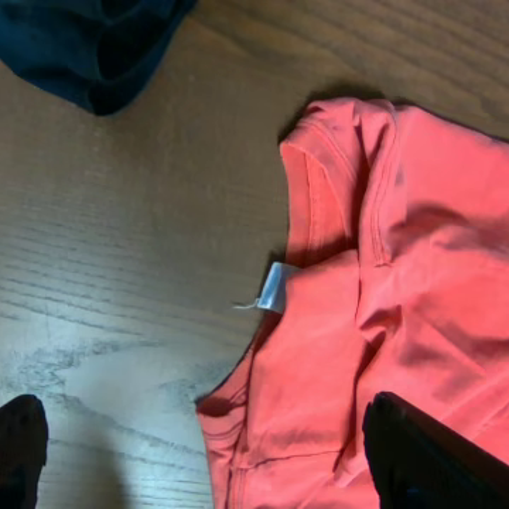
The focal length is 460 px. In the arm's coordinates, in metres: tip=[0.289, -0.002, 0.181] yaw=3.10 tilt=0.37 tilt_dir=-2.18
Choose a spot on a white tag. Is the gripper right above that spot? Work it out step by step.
White tag: at (270, 301)
Going straight down, the gripper lands at: (140, 264)
Error right in the image: about 0.083 m
Error up in the image: about -0.026 m
Image right, in the arm's axes = (cos(yaw), sin(yaw)) = (cos(3.10), sin(3.10)) = (-0.999, 0.042)
Image up, in the arm's axes = (-sin(yaw), cos(yaw)) = (-0.042, -0.999)
Move = error right * image right + error up * image up = 0.083 * (-0.999, 0.042) + (-0.026) * (-0.042, -0.999) = (-0.082, 0.029) m
Target = tip + move = (0.289, -0.002) + (-0.082, 0.029) = (0.207, 0.027) m
Distance to move = sqrt((-0.082)^2 + 0.029^2) = 0.087 m
Lined up (within 0.02 m)? 0.087 >= 0.02, so no
